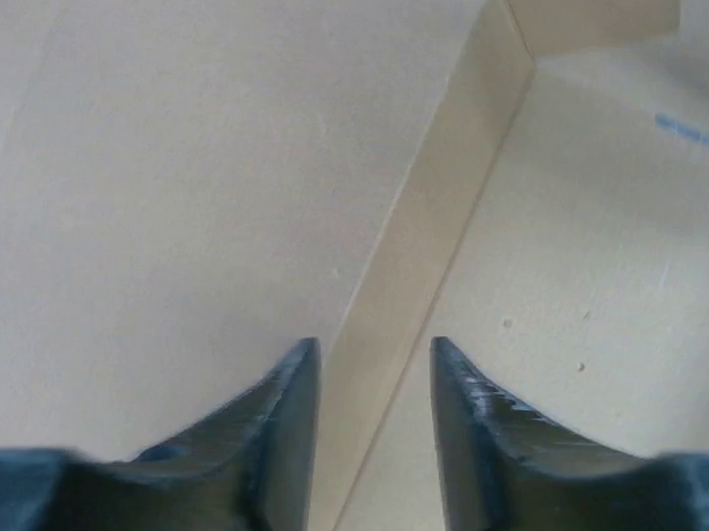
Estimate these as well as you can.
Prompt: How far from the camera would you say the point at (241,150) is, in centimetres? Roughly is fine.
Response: 23 cm

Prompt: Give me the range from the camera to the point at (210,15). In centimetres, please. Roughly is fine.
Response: 23 cm

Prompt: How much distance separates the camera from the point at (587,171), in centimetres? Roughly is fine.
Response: 22 cm

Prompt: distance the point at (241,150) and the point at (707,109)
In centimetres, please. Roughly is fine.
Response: 21 cm

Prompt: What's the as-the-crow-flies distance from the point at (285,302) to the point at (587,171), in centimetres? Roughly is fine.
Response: 14 cm

